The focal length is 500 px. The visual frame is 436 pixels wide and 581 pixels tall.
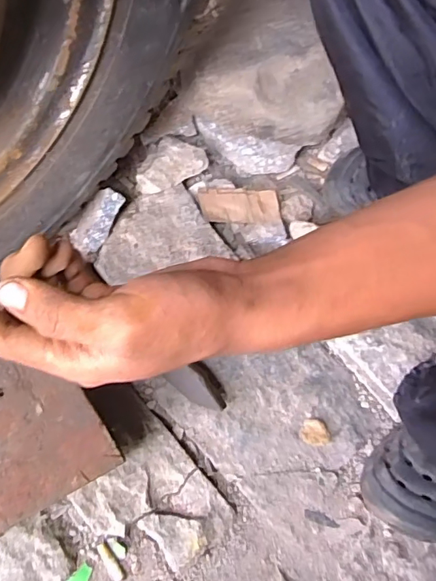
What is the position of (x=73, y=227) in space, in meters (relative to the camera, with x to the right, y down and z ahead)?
(-0.182, -0.075, 0.599)

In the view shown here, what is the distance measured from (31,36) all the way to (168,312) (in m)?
0.319

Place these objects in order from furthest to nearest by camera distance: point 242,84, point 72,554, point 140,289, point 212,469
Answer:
1. point 242,84
2. point 212,469
3. point 72,554
4. point 140,289

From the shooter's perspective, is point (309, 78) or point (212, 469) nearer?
point (212, 469)

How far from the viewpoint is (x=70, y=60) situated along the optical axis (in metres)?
0.406

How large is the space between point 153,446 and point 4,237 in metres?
0.259

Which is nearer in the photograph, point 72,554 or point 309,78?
point 72,554

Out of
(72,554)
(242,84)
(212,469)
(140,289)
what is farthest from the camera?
(242,84)

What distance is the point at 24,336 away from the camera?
9.38 inches

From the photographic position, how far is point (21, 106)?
42.5 centimetres

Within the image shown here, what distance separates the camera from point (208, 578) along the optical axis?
0.463 meters

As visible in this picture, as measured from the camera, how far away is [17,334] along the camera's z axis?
0.780 feet

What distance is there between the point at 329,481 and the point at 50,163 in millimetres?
419

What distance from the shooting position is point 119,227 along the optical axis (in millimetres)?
596

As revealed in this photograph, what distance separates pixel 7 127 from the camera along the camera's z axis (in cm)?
43.1

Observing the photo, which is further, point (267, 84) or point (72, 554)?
point (267, 84)

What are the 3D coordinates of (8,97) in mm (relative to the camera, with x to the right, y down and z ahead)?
(-187, -168, 427)

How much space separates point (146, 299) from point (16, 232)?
1.091 feet

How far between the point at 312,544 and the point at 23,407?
1.010 feet

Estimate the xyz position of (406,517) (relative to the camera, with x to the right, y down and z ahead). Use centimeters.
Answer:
(16.6, 20.7, 46.2)

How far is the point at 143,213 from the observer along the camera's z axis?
608mm

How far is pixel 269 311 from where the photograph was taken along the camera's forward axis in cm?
24.0

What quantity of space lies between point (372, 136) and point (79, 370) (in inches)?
14.84
